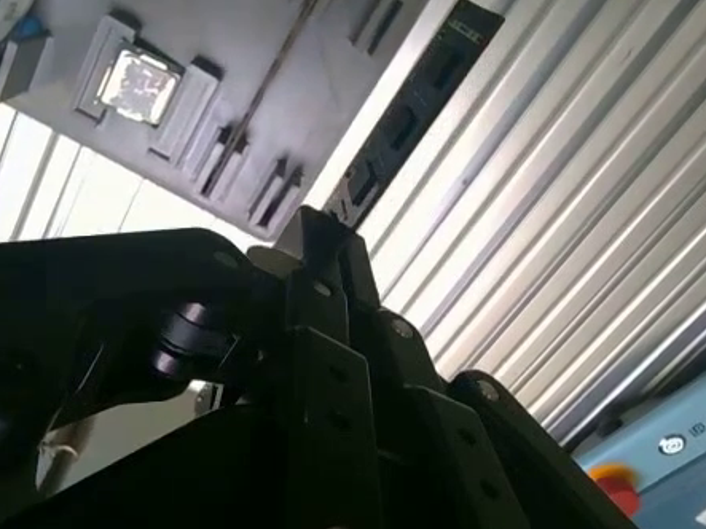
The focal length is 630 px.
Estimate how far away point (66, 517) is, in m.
0.063
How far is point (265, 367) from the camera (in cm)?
10.5
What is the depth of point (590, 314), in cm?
40.1
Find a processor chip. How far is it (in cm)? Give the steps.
Location: (139, 83)
Edges: (108, 70), (169, 101)
Size in the image = sqrt((169 - 108)^2 + (101 - 70)^2) = 68 px
Physical size ≈ 3.4 cm
Depth = focal length * physical size / size in the image = 630 * 3.4 / 68 = 31.5 cm
